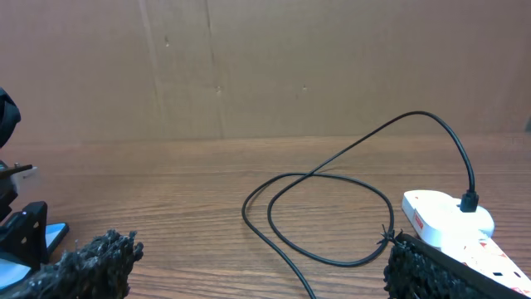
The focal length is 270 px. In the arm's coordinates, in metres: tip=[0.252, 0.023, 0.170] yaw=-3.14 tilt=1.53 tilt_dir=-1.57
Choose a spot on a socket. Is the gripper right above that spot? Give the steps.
Socket: pixel (448, 218)
Where the gripper would land: below the picture
Offset right in the picture ≈ 0.196 m
Offset up in the picture ≈ 0.164 m
Picture right, in the arm's axes = (cos(yaw), sin(yaw)) = (cos(-3.14), sin(-3.14)) = (-1.000, -0.002)
Picture up, in the arm's axes = (-sin(yaw), cos(yaw)) = (0.002, -1.000)
Move = offset right × picture right + offset up × picture up = 0.196 × (-1.000, -0.002) + 0.164 × (0.002, -1.000) = (-0.196, -0.164) m
Target = tip + move = (0.252, 0.023) + (-0.196, -0.164) = (0.056, -0.141) m
Distance to move = √((-0.196)² + (-0.164)²) = 0.256 m
Lined up (within 0.02 m)? 0.256 ≥ 0.02, so no
